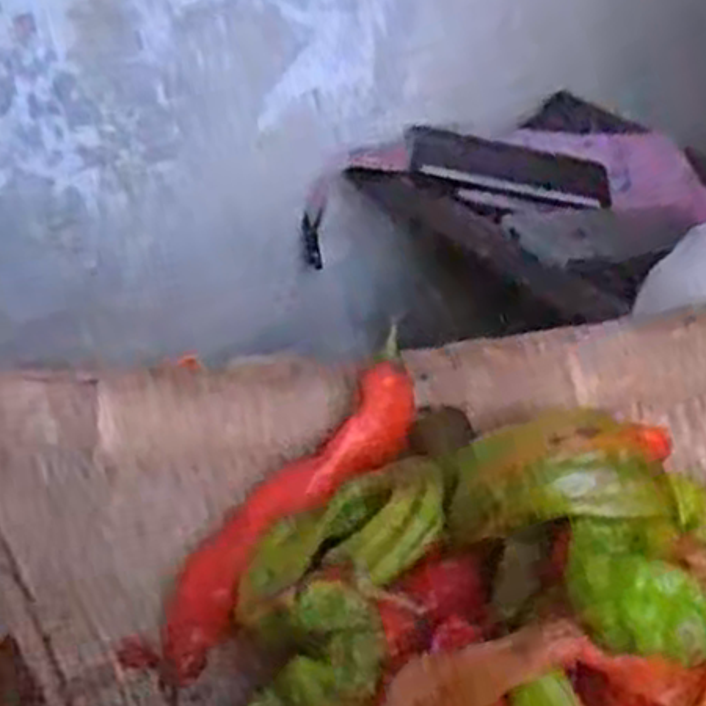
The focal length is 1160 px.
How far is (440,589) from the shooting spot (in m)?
0.46

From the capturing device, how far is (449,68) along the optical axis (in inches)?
40.96

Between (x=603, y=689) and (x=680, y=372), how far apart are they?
19.0cm

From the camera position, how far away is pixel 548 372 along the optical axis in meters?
0.48

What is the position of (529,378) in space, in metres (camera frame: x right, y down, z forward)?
(0.073, 0.011, 0.478)

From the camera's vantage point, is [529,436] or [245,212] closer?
[529,436]

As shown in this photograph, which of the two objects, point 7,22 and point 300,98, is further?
point 300,98

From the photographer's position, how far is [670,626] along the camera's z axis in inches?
13.86

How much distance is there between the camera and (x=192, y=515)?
471mm

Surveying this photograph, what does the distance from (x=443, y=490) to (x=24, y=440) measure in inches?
6.91

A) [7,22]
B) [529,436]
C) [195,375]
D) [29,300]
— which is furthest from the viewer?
[29,300]

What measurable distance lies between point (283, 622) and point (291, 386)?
13.1cm

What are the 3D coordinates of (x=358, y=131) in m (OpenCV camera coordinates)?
(0.005, -0.182, 0.967)

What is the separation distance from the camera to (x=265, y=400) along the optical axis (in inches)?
18.96

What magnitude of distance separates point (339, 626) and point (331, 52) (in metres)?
0.63

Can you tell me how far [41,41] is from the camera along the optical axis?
77.1 cm

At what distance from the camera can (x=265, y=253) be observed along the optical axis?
974 millimetres

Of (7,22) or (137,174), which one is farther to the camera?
(137,174)

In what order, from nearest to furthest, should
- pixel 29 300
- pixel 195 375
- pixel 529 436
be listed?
pixel 529 436 → pixel 195 375 → pixel 29 300

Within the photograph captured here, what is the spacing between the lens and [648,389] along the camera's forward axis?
0.52 m

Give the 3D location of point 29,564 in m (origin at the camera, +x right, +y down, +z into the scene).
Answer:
(-0.123, 0.080, 0.438)

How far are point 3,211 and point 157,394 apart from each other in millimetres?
417
